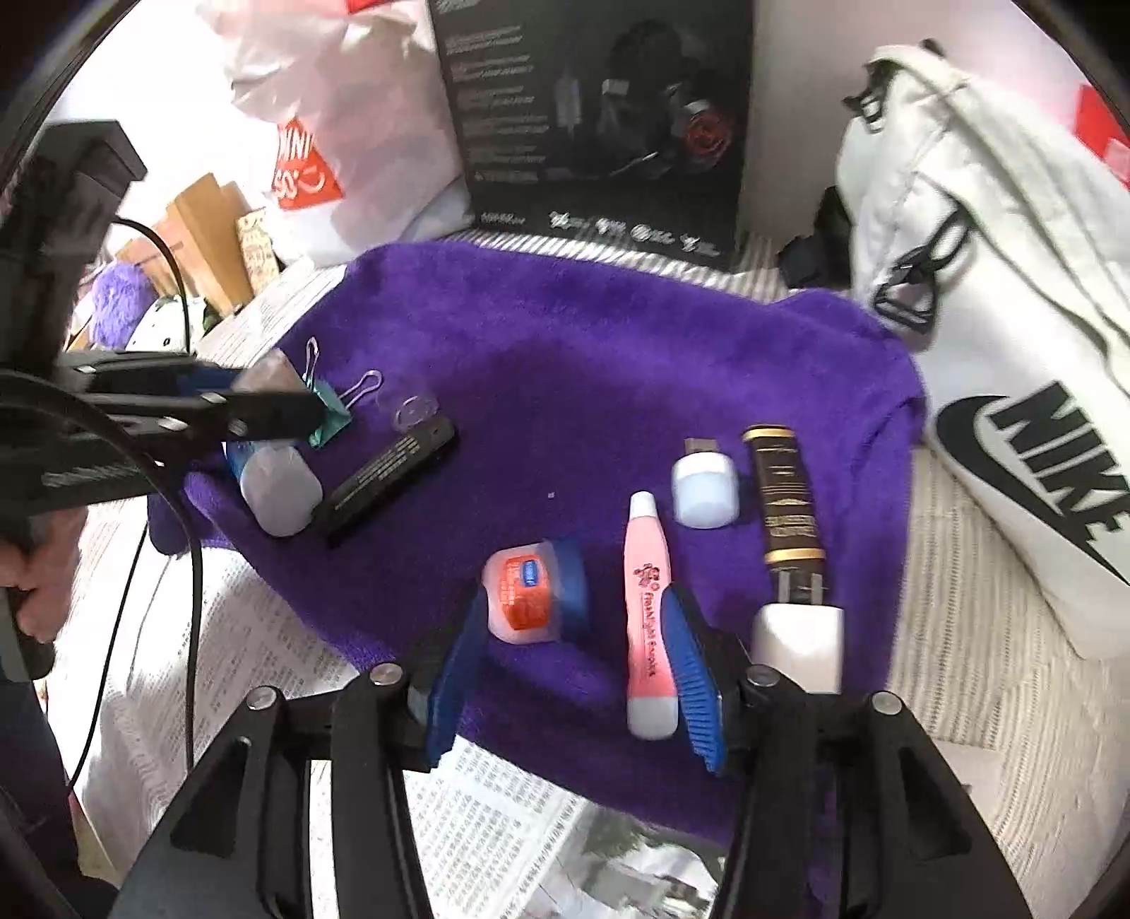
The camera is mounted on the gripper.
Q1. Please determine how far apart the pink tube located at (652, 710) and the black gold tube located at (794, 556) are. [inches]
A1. 2.9 inches

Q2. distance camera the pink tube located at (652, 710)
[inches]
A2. 4.8 inches

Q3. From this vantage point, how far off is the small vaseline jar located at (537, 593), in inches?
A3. 5.3 inches

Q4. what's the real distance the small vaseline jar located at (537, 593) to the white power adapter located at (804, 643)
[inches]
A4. 3.4 inches

